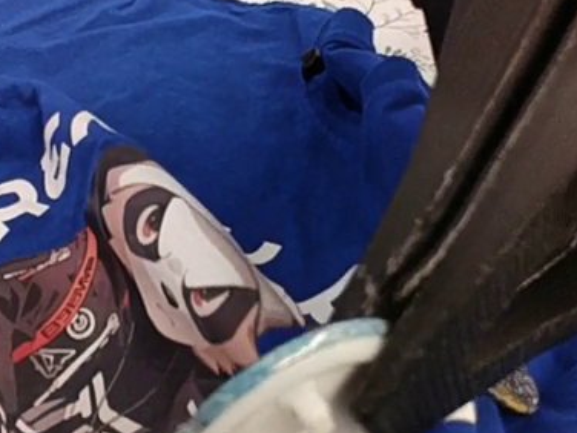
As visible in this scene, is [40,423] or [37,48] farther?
[37,48]

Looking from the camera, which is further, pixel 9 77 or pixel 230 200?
pixel 9 77

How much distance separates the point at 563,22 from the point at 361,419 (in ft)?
0.209

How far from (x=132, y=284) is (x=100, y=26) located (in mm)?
197

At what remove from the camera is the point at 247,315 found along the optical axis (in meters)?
0.125

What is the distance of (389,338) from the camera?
0.060 m

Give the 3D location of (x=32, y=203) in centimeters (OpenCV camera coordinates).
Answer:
(-10.0, -0.6, 19.0)

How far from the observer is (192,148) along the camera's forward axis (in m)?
0.227

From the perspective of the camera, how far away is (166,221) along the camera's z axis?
14.3 centimetres

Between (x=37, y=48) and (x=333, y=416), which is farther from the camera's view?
(x=37, y=48)

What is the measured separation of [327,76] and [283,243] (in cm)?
10.8

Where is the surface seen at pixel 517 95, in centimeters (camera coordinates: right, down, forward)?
(3.1, -1.7, 6.6)

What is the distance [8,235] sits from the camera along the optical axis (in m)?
0.178

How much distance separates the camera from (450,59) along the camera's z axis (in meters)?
0.073

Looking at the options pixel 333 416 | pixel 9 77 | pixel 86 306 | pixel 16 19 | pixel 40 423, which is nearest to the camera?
pixel 333 416

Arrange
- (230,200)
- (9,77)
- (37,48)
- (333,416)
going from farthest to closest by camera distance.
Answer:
(37,48), (9,77), (230,200), (333,416)

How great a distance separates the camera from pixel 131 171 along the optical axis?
0.158m

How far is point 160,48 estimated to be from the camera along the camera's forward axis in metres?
0.277

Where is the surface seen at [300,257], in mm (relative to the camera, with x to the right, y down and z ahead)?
(4, 15, 196)

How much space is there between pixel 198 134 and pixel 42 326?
11.4 cm

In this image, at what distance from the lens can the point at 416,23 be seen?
0.372 m

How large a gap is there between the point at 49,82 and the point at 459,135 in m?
0.234

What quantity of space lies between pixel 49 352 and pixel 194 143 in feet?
0.373
